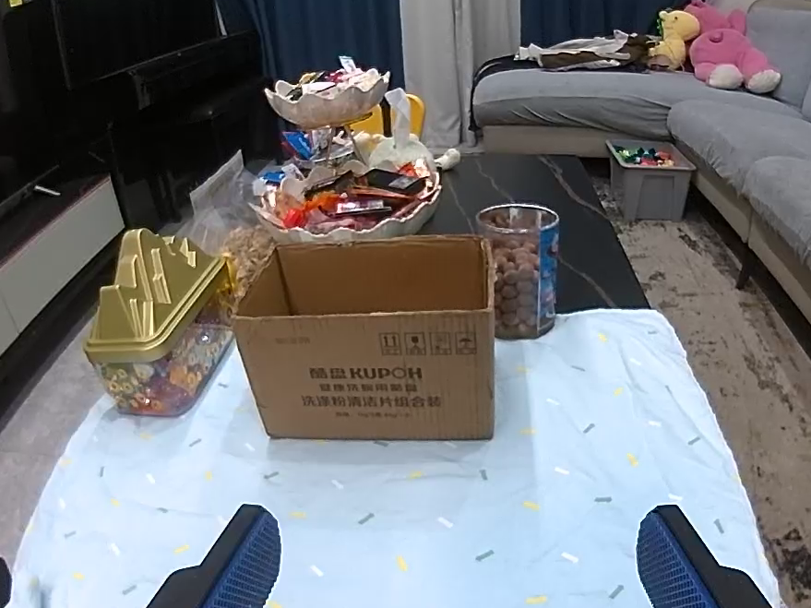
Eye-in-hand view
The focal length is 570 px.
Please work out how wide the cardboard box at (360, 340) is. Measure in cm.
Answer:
22.9 cm
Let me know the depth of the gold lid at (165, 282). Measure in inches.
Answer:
23.0 in
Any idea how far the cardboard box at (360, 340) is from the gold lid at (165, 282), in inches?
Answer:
11.0 in
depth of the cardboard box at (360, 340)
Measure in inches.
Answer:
18.9 in
